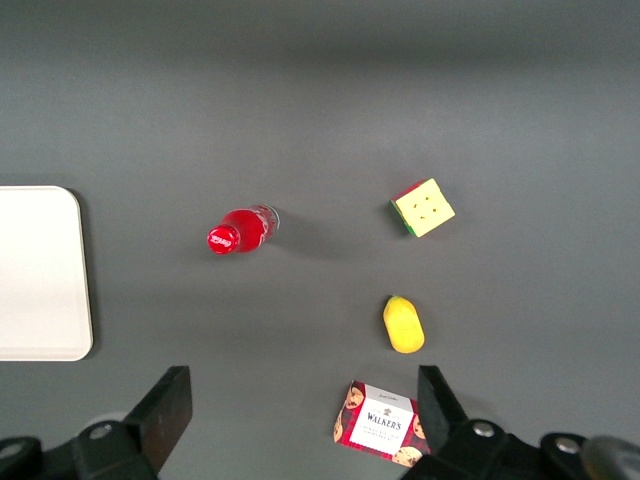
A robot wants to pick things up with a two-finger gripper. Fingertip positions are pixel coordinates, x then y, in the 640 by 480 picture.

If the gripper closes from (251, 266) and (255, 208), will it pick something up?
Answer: No

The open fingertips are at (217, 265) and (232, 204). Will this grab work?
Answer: Yes

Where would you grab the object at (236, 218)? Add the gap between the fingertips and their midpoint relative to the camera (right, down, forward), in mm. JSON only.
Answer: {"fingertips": [[231, 265], [232, 207]], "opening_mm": 63, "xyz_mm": [-98, -4, 407]}

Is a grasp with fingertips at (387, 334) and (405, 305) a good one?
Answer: No

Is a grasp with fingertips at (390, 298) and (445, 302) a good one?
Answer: No

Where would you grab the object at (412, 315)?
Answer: [[379, 329], [422, 315]]

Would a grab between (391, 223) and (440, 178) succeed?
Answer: Yes

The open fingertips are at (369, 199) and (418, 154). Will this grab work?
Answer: No

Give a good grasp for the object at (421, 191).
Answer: [[395, 222], [444, 191]]

